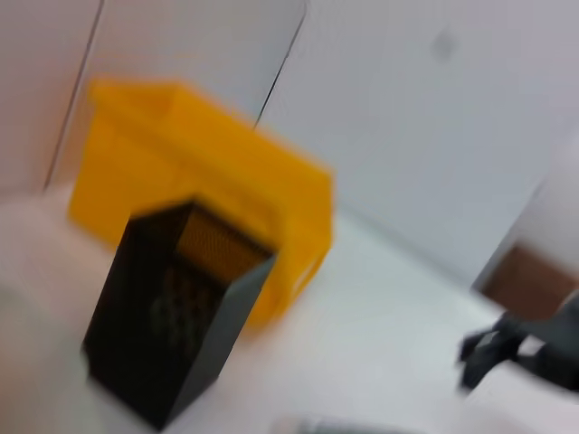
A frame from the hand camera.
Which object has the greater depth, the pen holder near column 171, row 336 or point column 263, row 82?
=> point column 263, row 82
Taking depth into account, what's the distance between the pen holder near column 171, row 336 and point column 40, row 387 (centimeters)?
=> 7
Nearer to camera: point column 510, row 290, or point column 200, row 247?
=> point column 200, row 247
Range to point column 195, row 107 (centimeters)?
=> 55
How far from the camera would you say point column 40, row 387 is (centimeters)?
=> 28
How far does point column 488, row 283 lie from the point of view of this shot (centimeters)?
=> 256
